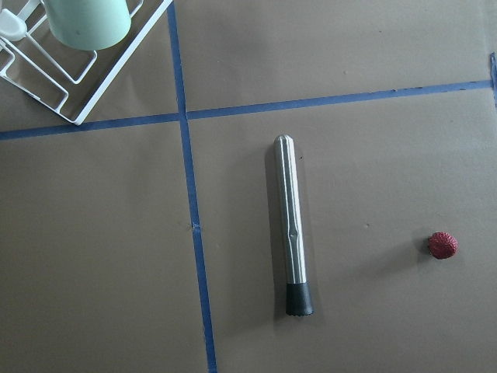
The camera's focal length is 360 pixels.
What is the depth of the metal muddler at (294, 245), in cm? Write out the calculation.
Physical span ~ 20.6 cm
Opposite edges: (287, 135), (300, 315)
Apparent span = sqrt((300 - 287)**2 + (315 - 135)**2) = 180 px
Depth = focal length * physical span / apparent span = 360 * 20.6 / 180 = 41.2 cm
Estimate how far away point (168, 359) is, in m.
0.414
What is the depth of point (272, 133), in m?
0.441
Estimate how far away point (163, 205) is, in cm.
42.7
